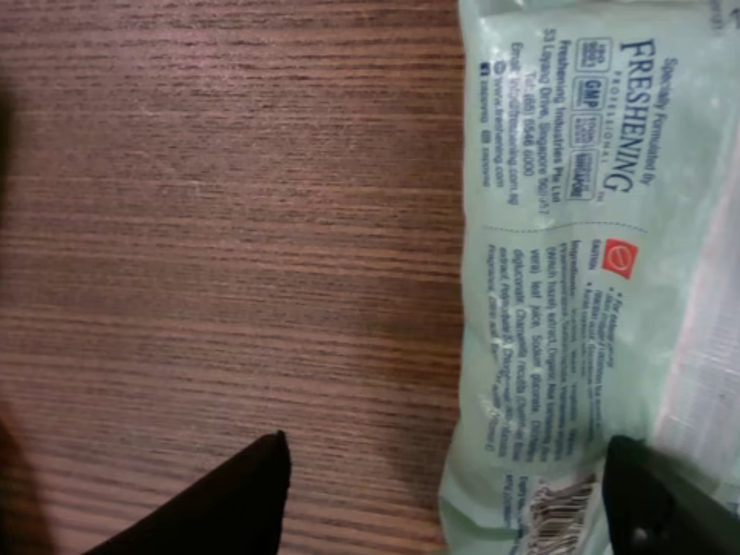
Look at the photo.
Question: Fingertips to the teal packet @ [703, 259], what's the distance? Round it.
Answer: about 2 in

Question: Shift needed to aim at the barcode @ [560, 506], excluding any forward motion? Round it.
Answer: right 1 in / down 0 in

